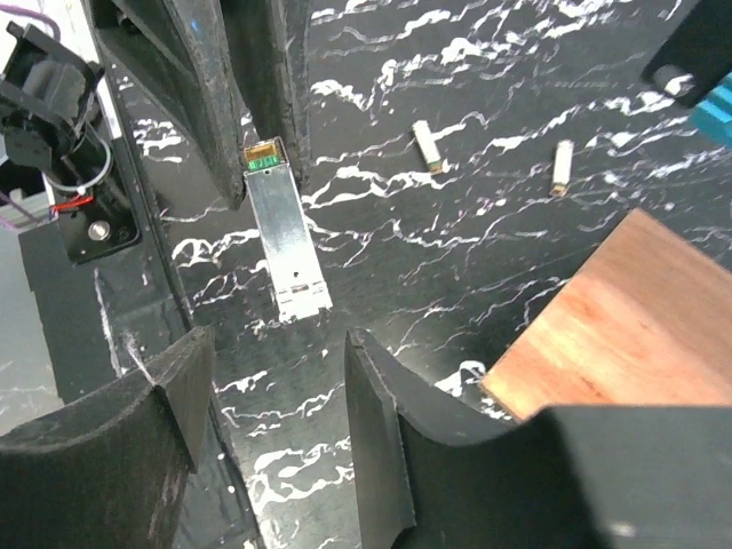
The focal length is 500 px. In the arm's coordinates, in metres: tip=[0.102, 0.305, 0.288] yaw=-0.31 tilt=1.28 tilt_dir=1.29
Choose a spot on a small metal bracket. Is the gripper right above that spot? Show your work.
Small metal bracket: pixel (300, 292)
Going straight down, the gripper lands at: (314, 434)
Offset right in the image: about 0.009 m (measured parallel to the ground, though from here the point appears left of the landing spot)
Offset up in the image: about 0.006 m
Image right, in the arm's axes = (cos(yaw), sin(yaw)) = (cos(-0.31), sin(-0.31)) = (0.952, -0.305)
Image up, in the arm's axes = (-sin(yaw), cos(yaw)) = (0.305, 0.952)
Move = offset right * image right + offset up * image up = 0.009 * (0.952, -0.305) + 0.006 * (0.305, 0.952) = (0.010, 0.003) m
Goal = tip + move = (0.102, 0.305) + (0.010, 0.003) = (0.112, 0.308) m
Distance to move = sqrt(0.010^2 + 0.003^2) = 0.010 m
Lined up (within 0.02 m)? 0.010 < 0.02, so yes
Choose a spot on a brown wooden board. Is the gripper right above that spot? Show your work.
Brown wooden board: pixel (657, 332)
Going straight down, the gripper lands at: (314, 434)
Offset right in the image: about 0.282 m
Offset up in the image: about 0.074 m
Image right, in the arm's axes = (cos(yaw), sin(yaw)) = (cos(-0.31), sin(-0.31)) = (0.952, -0.305)
Image up, in the arm's axes = (-sin(yaw), cos(yaw)) = (0.305, 0.952)
Move = offset right * image right + offset up * image up = 0.282 * (0.952, -0.305) + 0.074 * (0.305, 0.952) = (0.291, -0.016) m
Goal = tip + move = (0.102, 0.305) + (0.291, -0.016) = (0.393, 0.289) m
Distance to move = sqrt(0.291^2 + (-0.016)^2) = 0.291 m
Lined up (within 0.02 m)? 0.291 >= 0.02, so no
